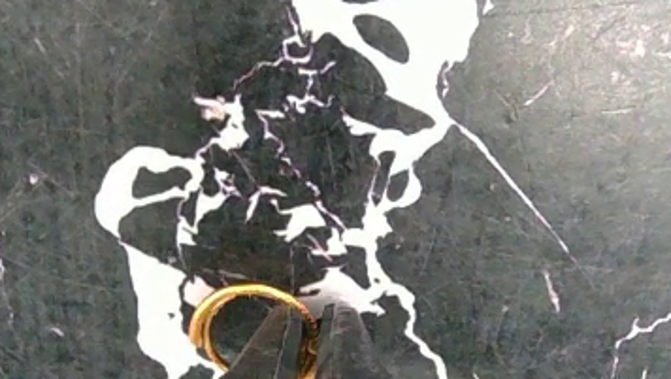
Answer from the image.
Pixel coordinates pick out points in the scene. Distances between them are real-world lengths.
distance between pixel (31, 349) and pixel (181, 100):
6 centimeters
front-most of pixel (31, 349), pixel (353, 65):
pixel (353, 65)
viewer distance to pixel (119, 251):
15 centimeters
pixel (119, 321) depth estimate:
16 centimeters
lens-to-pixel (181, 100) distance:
13 centimeters
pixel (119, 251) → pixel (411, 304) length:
5 centimeters
